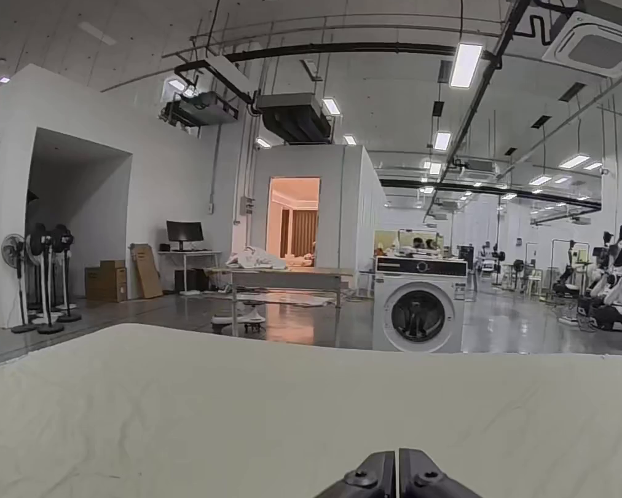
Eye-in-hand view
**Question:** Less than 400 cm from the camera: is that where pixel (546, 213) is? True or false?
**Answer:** False.

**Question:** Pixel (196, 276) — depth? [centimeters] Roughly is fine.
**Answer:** 622 cm.

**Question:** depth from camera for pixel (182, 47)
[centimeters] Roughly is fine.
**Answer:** 666 cm.

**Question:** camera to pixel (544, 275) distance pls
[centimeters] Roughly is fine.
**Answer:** 661 cm.

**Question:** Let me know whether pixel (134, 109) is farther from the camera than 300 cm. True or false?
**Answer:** True.

